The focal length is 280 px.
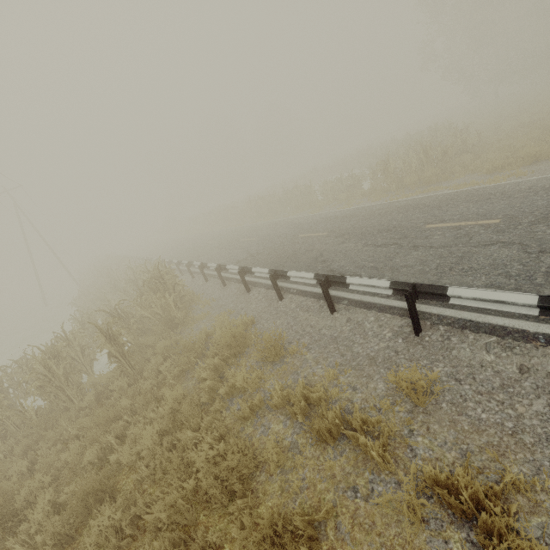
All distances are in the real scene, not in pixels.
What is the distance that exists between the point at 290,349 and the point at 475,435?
3.17 m

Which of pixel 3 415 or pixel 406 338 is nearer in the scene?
pixel 406 338

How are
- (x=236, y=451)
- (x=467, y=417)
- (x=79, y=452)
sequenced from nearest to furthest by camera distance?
1. (x=467, y=417)
2. (x=236, y=451)
3. (x=79, y=452)

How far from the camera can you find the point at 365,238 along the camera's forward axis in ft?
30.2

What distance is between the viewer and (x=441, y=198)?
10.1m

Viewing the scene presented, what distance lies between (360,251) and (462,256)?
9.42 ft

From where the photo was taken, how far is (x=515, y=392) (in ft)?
11.0

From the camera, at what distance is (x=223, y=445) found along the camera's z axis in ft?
13.0

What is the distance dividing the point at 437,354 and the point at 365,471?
6.87ft

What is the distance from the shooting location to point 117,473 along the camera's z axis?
4.92m

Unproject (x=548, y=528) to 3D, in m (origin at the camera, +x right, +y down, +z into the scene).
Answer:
(2.29, 2.12, 2.30)

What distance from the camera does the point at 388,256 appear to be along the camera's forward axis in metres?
7.41

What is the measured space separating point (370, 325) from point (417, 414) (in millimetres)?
2104

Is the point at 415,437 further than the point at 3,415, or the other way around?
the point at 3,415

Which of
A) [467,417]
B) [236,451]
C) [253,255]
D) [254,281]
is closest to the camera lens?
[467,417]

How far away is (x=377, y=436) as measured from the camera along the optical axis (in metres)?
3.53

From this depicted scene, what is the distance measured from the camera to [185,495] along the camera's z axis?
374cm

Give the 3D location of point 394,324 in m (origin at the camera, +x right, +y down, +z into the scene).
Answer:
(2.28, 0.94, 5.22)

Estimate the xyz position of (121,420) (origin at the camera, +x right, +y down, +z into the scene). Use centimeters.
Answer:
(-343, 325, 614)
